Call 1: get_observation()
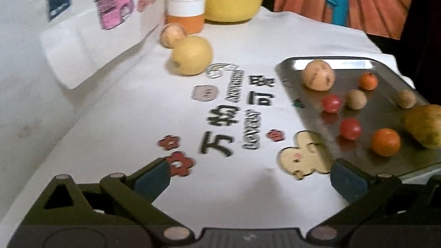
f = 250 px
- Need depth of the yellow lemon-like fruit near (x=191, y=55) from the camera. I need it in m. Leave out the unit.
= 0.322
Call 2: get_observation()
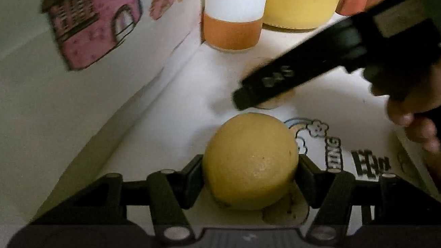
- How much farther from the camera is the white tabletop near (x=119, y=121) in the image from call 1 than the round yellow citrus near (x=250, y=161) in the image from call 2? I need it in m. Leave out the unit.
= 0.128
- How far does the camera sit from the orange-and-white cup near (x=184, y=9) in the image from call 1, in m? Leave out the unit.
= 0.443
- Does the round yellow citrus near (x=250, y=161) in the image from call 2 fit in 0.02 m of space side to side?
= No
